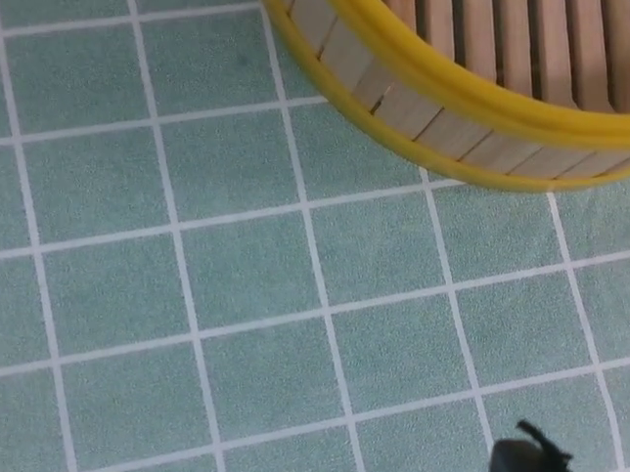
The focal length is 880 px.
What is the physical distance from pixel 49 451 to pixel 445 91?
0.574 feet

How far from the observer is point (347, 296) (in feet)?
1.052

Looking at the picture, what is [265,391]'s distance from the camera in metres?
0.308

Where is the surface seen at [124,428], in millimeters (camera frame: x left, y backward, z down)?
(65, -296, 66)

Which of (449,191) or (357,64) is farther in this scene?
(449,191)

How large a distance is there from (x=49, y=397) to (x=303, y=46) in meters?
0.153

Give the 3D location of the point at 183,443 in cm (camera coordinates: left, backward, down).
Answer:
(4.5, -29.8, 7.1)

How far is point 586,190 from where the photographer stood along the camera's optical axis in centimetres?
34.6

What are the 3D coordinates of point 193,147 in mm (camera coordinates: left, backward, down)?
(44, -323, -32)

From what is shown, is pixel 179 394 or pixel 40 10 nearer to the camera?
pixel 179 394

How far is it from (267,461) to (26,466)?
0.265 feet

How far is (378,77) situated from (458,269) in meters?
0.080

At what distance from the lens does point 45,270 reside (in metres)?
0.303

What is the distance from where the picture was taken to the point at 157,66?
0.327 meters

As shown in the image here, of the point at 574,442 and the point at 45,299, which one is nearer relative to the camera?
the point at 45,299

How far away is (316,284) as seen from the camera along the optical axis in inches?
12.58

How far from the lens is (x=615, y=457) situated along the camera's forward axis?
0.325 meters

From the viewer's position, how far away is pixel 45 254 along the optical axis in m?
0.305

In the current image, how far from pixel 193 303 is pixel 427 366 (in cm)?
8.8

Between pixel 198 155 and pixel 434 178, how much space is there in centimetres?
8.9

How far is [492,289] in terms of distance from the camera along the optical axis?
0.331 m
